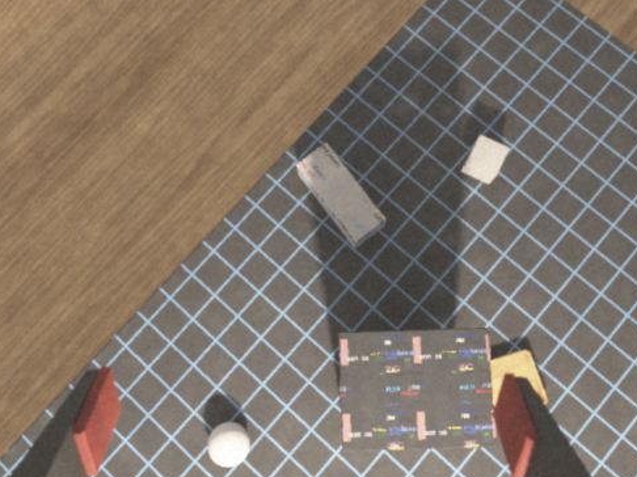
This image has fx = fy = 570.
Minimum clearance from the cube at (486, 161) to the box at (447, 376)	166 millimetres
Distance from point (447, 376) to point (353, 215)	214 millimetres
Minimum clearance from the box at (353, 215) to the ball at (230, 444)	210 millimetres
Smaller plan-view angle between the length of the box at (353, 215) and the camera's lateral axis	54°
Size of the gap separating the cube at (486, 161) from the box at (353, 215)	104 millimetres
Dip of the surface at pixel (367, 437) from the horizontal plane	0°
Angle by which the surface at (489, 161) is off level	1°
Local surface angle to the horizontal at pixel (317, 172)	0°
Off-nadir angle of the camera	11°
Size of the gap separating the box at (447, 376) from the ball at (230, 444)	92 millimetres
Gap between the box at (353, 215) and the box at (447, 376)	90 millimetres
